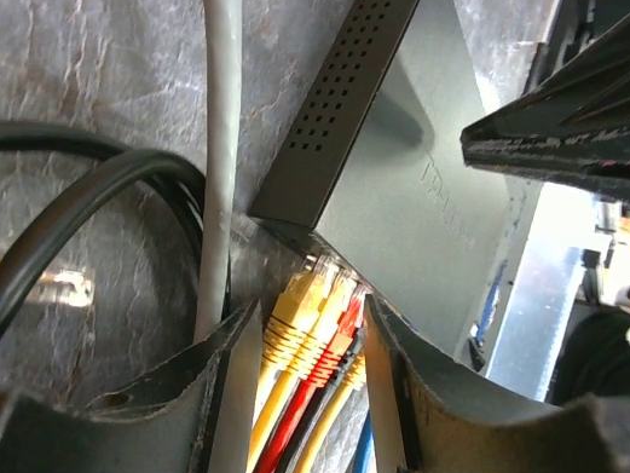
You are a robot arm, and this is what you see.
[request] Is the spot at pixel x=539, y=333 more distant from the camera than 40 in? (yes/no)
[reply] no
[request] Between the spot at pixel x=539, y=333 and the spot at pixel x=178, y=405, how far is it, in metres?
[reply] approx. 0.609 m
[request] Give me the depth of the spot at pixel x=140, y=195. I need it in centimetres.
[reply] approx. 11.2 cm
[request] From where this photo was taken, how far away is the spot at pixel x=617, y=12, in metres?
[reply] approx. 0.364 m
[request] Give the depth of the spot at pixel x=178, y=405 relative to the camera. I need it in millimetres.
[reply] approx. 65 mm
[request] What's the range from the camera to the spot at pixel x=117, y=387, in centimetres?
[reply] approx. 11.8 cm
